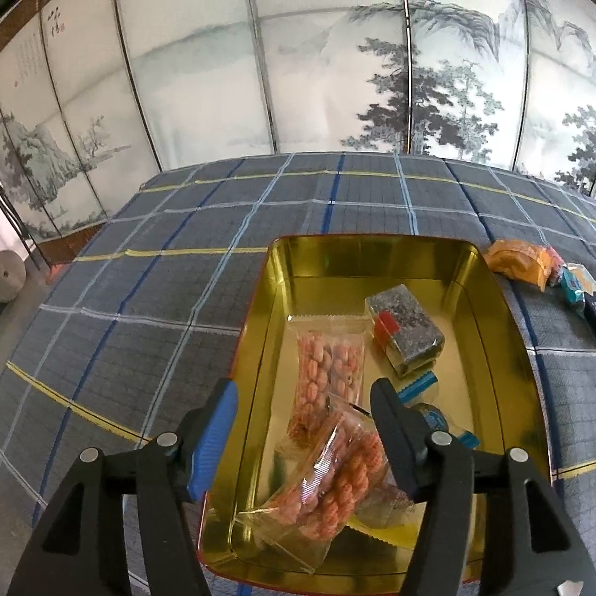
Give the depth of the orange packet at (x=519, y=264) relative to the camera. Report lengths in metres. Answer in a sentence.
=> Seen from the camera, the orange packet at (x=519, y=264) lies at a depth of 0.220 m.
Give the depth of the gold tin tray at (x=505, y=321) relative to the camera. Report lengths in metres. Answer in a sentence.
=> Seen from the camera, the gold tin tray at (x=505, y=321) lies at a depth of 0.158 m.
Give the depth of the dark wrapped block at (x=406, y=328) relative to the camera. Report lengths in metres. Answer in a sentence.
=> Seen from the camera, the dark wrapped block at (x=406, y=328) lies at a depth of 0.183 m.
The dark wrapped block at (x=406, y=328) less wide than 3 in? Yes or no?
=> Yes
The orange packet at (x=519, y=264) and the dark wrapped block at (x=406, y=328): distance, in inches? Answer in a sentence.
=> The 3D distance between the orange packet at (x=519, y=264) and the dark wrapped block at (x=406, y=328) comes to 6.4 in.
